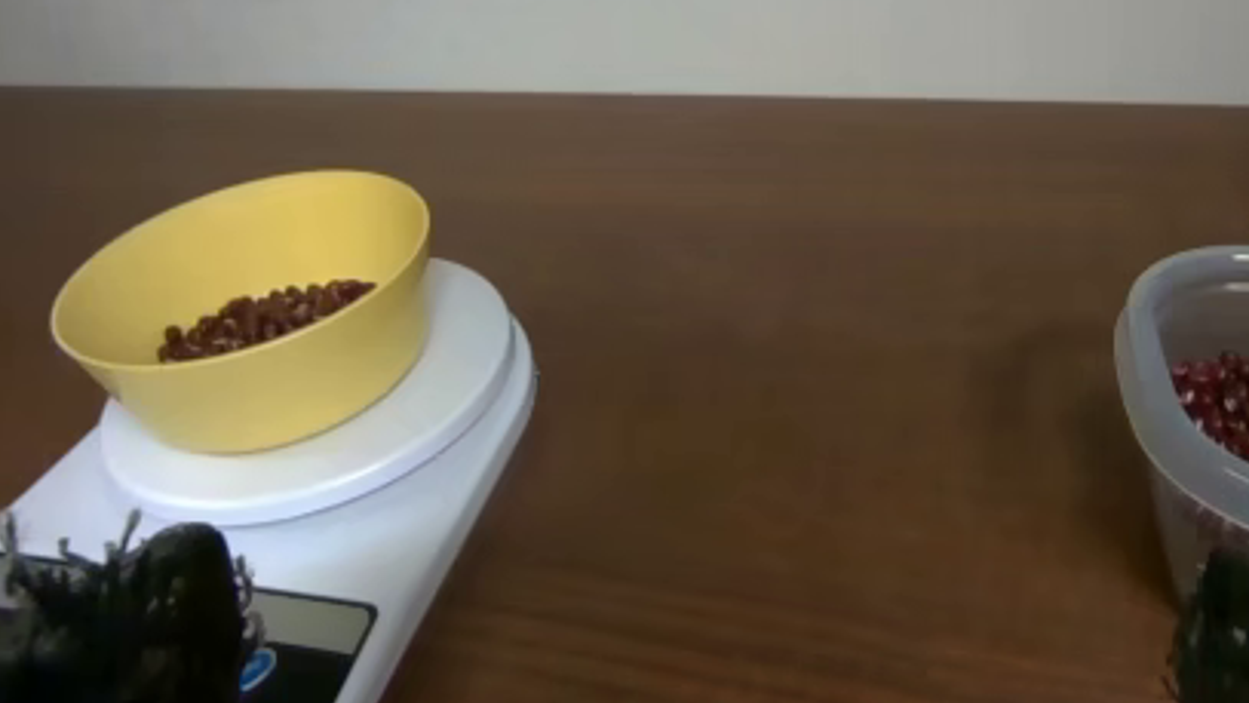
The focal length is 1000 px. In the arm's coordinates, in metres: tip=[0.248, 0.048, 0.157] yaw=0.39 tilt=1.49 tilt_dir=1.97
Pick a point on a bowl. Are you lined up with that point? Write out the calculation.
Bowl: pixel (290, 231)
Where the gripper would land, going straight down: below the image
Offset right in the image ≈ -0.178 m
Offset up in the image ≈ 0.264 m
Image right, in the arm's axes = (cos(yaw), sin(yaw)) = (cos(0.39), sin(0.39)) = (0.925, 0.380)
Image up, in the arm's axes = (-sin(yaw), cos(yaw)) = (-0.380, 0.925)
Move = offset right · image right + offset up · image up = -0.178 · (0.925, 0.380) + 0.264 · (-0.380, 0.925) = (-0.265, 0.177) m
Target = tip + move = (0.248, 0.048) + (-0.265, 0.177) = (-0.017, 0.225) m
Distance to move = √((-0.265)² + 0.177²) = 0.319 m
Lined up (within 0.02 m)? 0.319 ≥ 0.02, so no
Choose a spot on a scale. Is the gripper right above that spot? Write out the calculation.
Scale: pixel (345, 511)
Where the gripper would land, going straight down: below the image
Offset right in the image ≈ -0.131 m
Offset up in the image ≈ 0.159 m
Image right, in the arm's axes = (cos(yaw), sin(yaw)) = (cos(0.39), sin(0.39)) = (0.925, 0.380)
Image up, in the arm's axes = (-sin(yaw), cos(yaw)) = (-0.380, 0.925)
Move = offset right · image right + offset up · image up = -0.131 · (0.925, 0.380) + 0.159 · (-0.380, 0.925) = (-0.182, 0.097) m
Target = tip + move = (0.248, 0.048) + (-0.182, 0.097) = (0.066, 0.145) m
Distance to move = √((-0.182)² + 0.097²) = 0.206 m
Lined up (within 0.02 m)? 0.206 ≥ 0.02, so no
